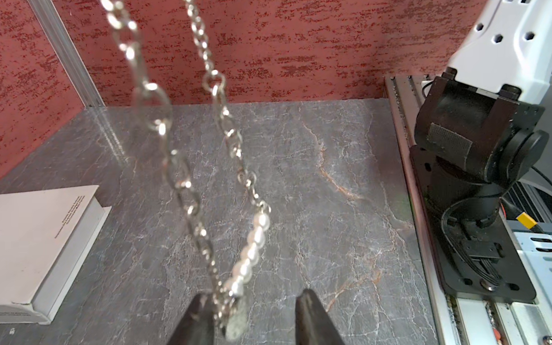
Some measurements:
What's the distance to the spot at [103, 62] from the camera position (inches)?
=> 26.9 inches
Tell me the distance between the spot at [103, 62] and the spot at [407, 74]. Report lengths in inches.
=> 27.5 inches
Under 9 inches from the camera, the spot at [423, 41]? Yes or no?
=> no
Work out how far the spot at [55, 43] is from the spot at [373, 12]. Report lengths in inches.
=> 28.0 inches
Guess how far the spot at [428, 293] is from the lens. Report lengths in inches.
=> 12.2 inches
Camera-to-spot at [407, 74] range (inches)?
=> 23.1 inches
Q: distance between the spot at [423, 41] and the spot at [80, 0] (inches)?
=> 28.1 inches
